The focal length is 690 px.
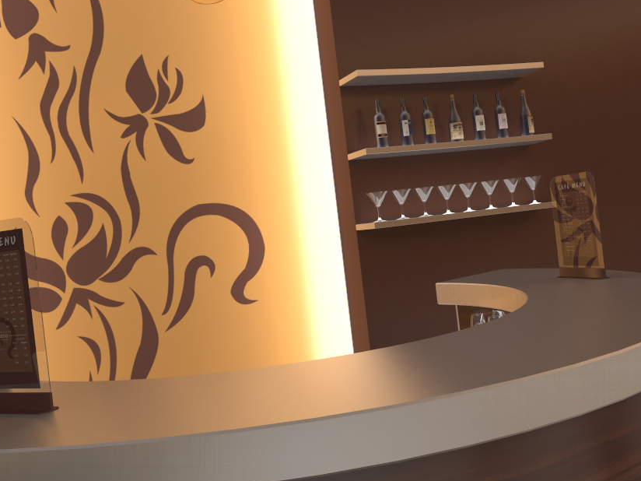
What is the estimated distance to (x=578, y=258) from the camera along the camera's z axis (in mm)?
2751

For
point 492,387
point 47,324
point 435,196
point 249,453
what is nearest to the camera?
point 249,453

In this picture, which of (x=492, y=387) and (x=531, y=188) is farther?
(x=531, y=188)

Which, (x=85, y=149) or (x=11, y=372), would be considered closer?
(x=11, y=372)

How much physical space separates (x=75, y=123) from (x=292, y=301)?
1.81 meters

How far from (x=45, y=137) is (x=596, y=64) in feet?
11.6

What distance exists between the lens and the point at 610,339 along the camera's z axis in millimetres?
1521

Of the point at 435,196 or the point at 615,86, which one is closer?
the point at 435,196

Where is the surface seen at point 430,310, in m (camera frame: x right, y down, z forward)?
(0.68, 0.43, 4.28)

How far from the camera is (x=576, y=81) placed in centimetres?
456

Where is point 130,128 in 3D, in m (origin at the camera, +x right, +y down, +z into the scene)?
(-1.17, -0.69, 4.23)

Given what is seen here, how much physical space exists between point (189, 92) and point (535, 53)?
7.47 ft

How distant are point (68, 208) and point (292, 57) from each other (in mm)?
1853

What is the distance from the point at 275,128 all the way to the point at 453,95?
1221 millimetres

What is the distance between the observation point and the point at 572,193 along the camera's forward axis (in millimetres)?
2738

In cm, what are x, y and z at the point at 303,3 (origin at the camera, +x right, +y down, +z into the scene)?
(-12, -169, 488)

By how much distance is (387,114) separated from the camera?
4.21 metres

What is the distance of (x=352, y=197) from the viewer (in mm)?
4112

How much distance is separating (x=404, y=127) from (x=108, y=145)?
1781 mm

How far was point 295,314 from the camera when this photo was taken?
475 centimetres

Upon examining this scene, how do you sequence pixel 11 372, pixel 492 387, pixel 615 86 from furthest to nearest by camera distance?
pixel 615 86
pixel 11 372
pixel 492 387

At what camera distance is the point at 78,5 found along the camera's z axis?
13.5ft

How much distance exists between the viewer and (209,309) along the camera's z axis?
444cm
